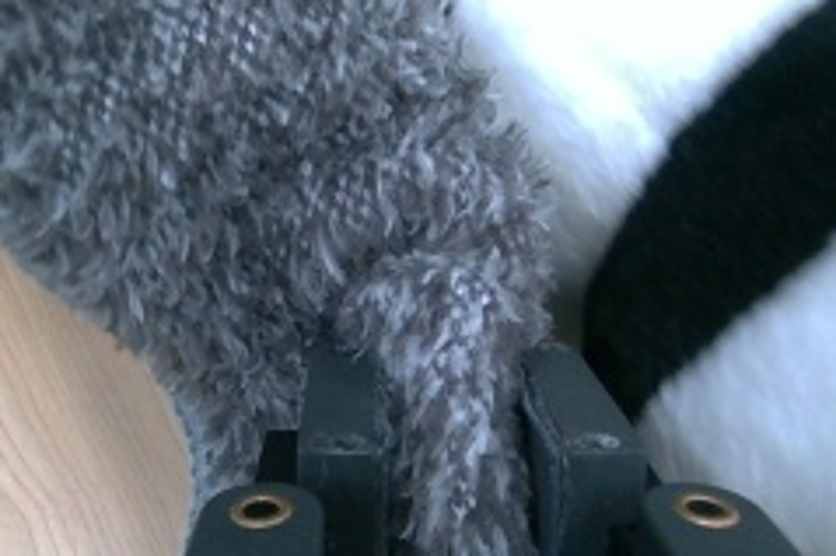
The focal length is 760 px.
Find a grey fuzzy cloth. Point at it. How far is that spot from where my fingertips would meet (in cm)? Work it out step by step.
Where the fingertips would meet: at (436, 389), depth ≈ 11.2 cm
Grey fuzzy cloth: at (257, 180), depth ≈ 10.0 cm
Ahead = object depth - fingertip depth = 10.0 - 11.2 = -1.2 cm
Right of the fingertips ≈ -2.4 cm
Down from the fingertips ≈ -2.8 cm
Distance = sqrt(ahead^2 + right^2 + down^2) = sqrt((-1.2)^2 + (-2.4)^2 + (-2.8)^2) = 3.9 cm
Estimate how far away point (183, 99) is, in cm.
9.5
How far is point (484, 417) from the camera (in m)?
0.084
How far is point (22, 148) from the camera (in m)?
0.094
